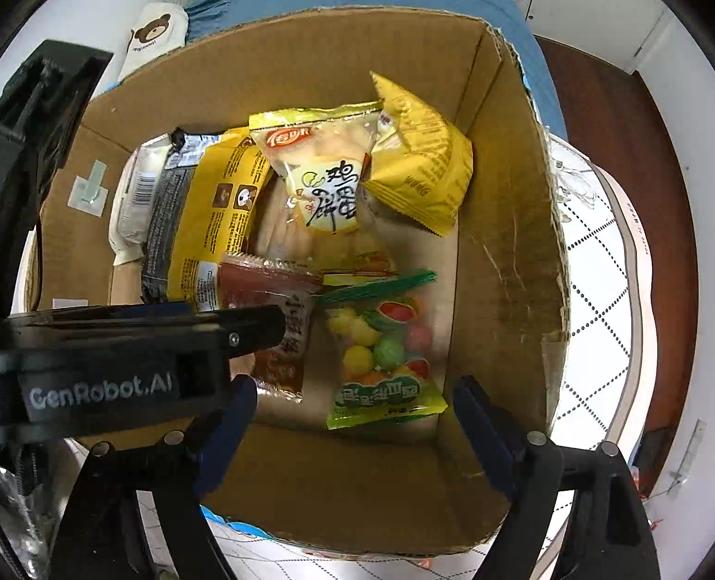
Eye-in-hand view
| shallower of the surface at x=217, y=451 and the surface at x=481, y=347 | the surface at x=217, y=451 |
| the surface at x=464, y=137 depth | 13.9 centimetres |
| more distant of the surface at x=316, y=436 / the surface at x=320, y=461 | the surface at x=316, y=436 |
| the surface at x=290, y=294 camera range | 15.7 centimetres |
